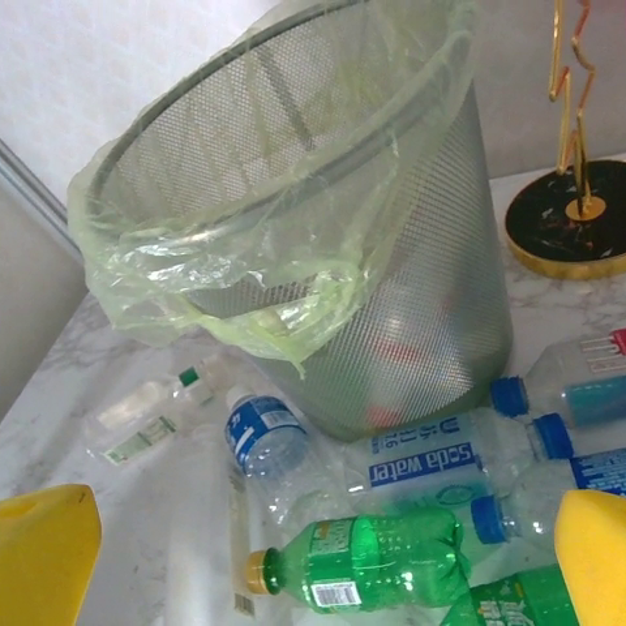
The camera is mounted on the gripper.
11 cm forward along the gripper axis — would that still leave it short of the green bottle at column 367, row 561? Yes
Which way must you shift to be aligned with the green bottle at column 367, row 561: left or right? That's right.
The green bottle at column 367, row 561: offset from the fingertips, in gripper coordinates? You'd move 2.5 cm right, 21.1 cm down and 16.7 cm forward.
